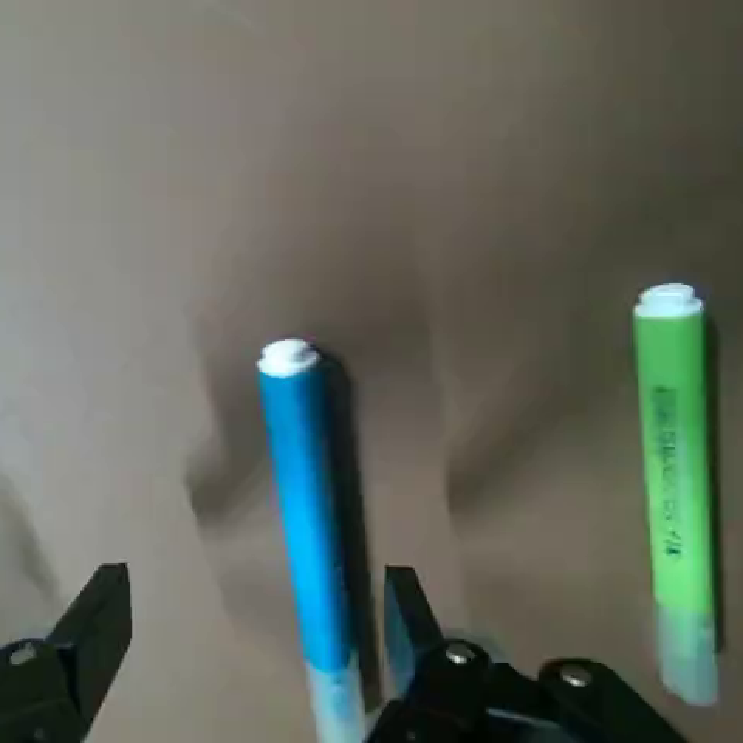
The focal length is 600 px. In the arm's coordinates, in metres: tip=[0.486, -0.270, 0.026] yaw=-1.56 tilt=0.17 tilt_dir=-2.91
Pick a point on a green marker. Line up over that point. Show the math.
Green marker: pixel (672, 482)
Going straight down, the gripper lands at: (261, 543)
Offset right in the picture ≈ 0.113 m
Offset up in the picture ≈ 0.021 m
Picture right, in the arm's axes = (cos(yaw), sin(yaw)) = (cos(-1.56), sin(-1.56)) = (0.011, -1.000)
Picture up, in the arm's axes = (-sin(yaw), cos(yaw)) = (1.000, 0.011)
Move = offset right * picture right + offset up * picture up = 0.113 * (0.011, -1.000) + 0.021 * (1.000, 0.011) = (0.022, -0.113) m
New position = tip + move = (0.486, -0.270) + (0.022, -0.113) = (0.508, -0.383) m
Length of the move = sqrt(0.022^2 + (-0.113)^2) = 0.115 m
Lined up before the move (within 0.02 m)? 0.115 >= 0.02, so no
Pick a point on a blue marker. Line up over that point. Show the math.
Blue marker: pixel (308, 511)
Going straight down, the gripper lands at: (261, 543)
Offset right in the picture ≈ 0.013 m
Offset up in the picture ≈ 0.016 m
Picture right, in the arm's axes = (cos(yaw), sin(yaw)) = (cos(-1.56), sin(-1.56)) = (0.011, -1.000)
Picture up, in the arm's axes = (-sin(yaw), cos(yaw)) = (1.000, 0.011)
Move = offset right * picture right + offset up * picture up = 0.013 * (0.011, -1.000) + 0.016 * (1.000, 0.011) = (0.016, -0.013) m
New position = tip + move = (0.486, -0.270) + (0.016, -0.013) = (0.502, -0.283) m
Length of the move = sqrt(0.016^2 + (-0.013)^2) = 0.021 m
Lined up before the move (within 0.02 m)? 0.021 >= 0.02, so no
